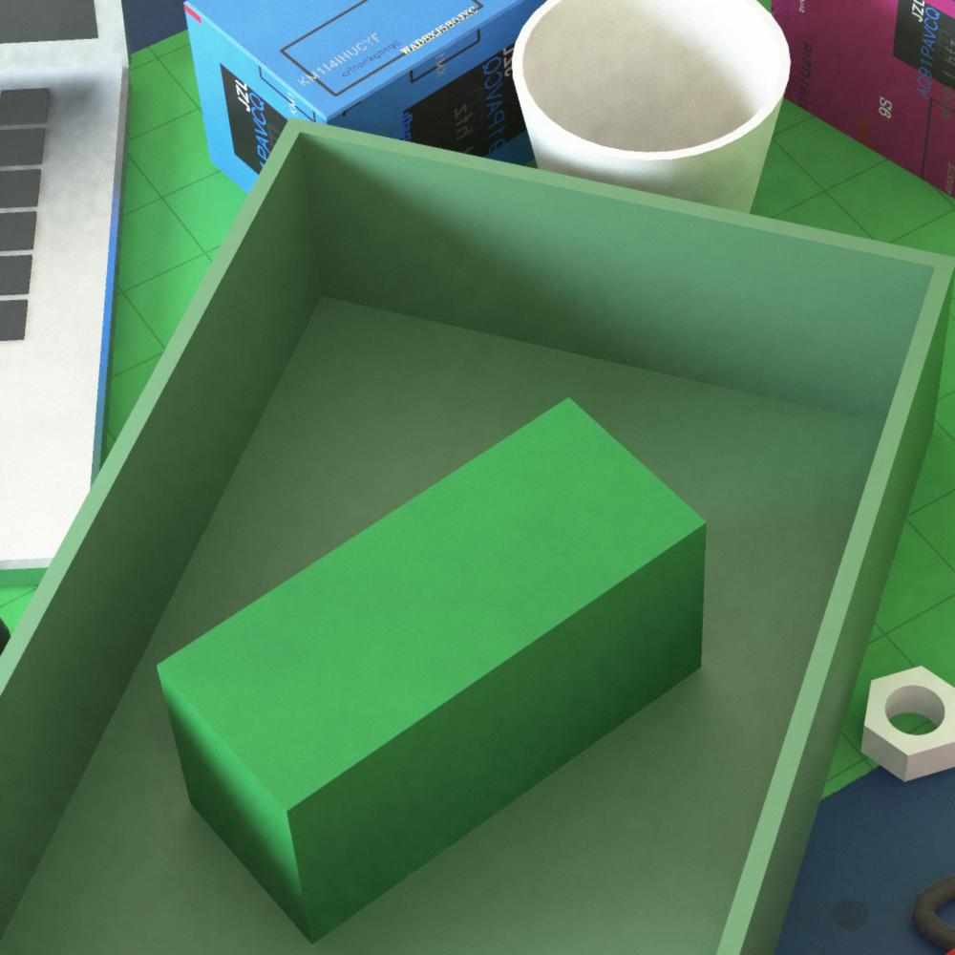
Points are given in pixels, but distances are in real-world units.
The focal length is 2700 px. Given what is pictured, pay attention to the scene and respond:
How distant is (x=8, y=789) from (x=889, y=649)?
24.9cm

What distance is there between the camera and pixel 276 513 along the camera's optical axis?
798mm

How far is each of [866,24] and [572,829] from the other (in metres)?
0.282

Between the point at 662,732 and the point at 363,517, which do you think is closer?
the point at 662,732

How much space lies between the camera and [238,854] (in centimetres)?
72.3

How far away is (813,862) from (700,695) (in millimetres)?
59

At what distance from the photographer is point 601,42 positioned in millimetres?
841

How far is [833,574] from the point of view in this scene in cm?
77.5

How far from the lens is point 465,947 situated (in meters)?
0.706

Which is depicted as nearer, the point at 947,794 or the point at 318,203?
the point at 947,794

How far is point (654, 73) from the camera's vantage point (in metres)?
0.852

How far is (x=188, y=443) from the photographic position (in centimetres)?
76.4

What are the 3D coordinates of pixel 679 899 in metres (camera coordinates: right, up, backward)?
(0.053, -0.111, -0.712)

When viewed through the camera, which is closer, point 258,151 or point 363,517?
point 363,517

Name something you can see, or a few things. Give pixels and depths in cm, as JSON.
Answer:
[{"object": "nut", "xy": [902, 746], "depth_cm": 72.6}]

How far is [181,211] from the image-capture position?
0.881 metres

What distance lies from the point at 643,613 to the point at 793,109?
9.85 inches

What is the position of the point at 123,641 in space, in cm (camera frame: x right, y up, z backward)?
(-9.8, -4.6, -75.1)
